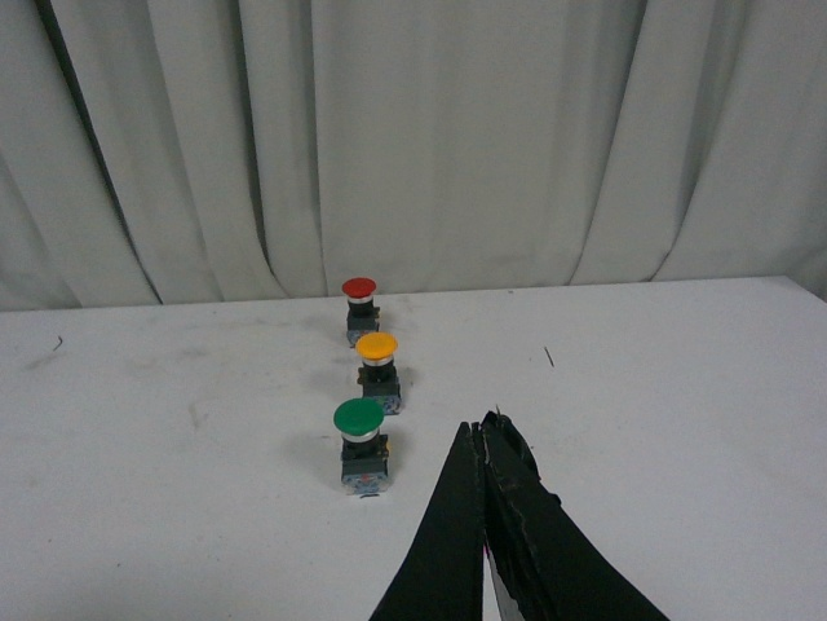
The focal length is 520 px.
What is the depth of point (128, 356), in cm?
59.7
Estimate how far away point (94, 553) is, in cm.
37.8
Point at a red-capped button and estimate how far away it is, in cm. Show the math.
Pixel: (357, 287)
Endpoints: (341, 287), (375, 287)
Size in the image = 375 - 341 = 34 px
True size ~ 3.7 cm
Depth = focal length * true size / size in the image = 520 * 3.7 / 34 = 56.6 cm
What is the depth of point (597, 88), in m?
0.560
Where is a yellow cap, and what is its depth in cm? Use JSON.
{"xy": [377, 346], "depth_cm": 46.7}
